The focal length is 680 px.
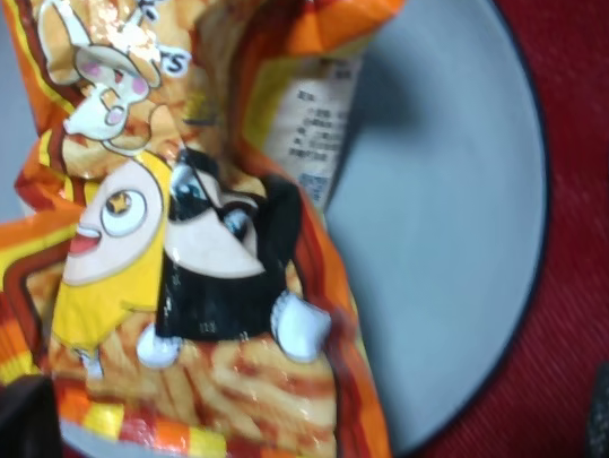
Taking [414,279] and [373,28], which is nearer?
[373,28]

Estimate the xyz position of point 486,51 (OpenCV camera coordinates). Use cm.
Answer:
(5.8, -5.6, 22.0)

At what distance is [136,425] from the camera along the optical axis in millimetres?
203

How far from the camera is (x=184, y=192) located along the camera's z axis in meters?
0.162

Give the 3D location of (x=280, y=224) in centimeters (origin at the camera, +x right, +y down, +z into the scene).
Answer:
(-0.6, -0.1, 18.0)

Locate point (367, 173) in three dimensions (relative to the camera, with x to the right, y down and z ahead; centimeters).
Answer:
(2.2, -1.9, 23.6)

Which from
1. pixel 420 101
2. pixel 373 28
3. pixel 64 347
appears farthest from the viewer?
pixel 420 101

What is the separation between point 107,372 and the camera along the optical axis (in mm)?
191

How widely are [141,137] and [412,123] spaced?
8.9cm

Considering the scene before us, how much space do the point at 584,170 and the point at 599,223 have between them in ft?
0.060

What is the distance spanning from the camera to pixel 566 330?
0.236 meters

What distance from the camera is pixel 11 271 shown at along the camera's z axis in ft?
0.671

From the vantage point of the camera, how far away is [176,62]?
14.9 cm

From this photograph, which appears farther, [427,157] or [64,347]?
[427,157]

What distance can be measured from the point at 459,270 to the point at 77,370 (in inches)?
5.00

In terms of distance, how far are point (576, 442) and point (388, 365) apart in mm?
70

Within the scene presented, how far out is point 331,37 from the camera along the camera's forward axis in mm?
173

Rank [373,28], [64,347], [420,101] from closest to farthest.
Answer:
1. [373,28]
2. [64,347]
3. [420,101]

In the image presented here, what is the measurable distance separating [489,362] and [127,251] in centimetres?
12.2

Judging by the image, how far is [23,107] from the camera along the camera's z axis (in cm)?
24.9

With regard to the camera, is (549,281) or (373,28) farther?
(549,281)

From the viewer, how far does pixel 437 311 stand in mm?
235

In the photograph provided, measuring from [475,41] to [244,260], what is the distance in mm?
110
